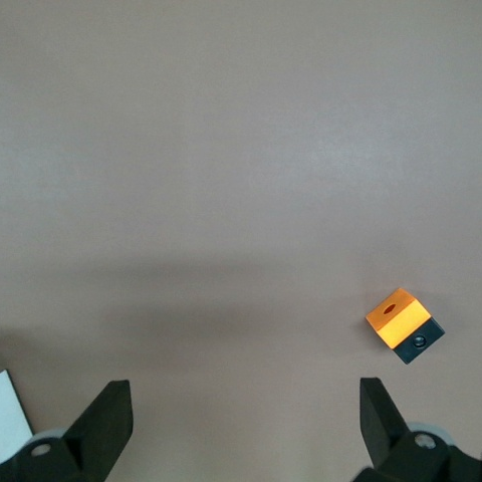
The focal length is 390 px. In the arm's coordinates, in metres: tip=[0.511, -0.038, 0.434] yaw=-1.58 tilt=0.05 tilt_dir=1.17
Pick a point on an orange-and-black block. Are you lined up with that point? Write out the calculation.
Orange-and-black block: at (402, 321)
Spot straight below the gripper: (275, 253)
Gap right in the image ≈ 0.177 m
Gap up in the image ≈ -0.087 m
Image right, in the arm's axes = (cos(yaw), sin(yaw)) = (cos(-1.58), sin(-1.58)) = (-0.009, -1.000)
Image up, in the arm's axes = (-sin(yaw), cos(yaw)) = (1.000, -0.009)
Move = gap right · image right + gap up · image up = 0.177 · (-0.009, -1.000) + (-0.087) · (1.000, -0.009) = (-0.089, -0.176) m
Target = tip + move = (0.511, -0.038) + (-0.089, -0.176) = (0.422, -0.214) m
Distance to move = √((-0.089)² + (-0.176)²) = 0.197 m
Lined up (within 0.02 m)? 0.197 ≥ 0.02, so no
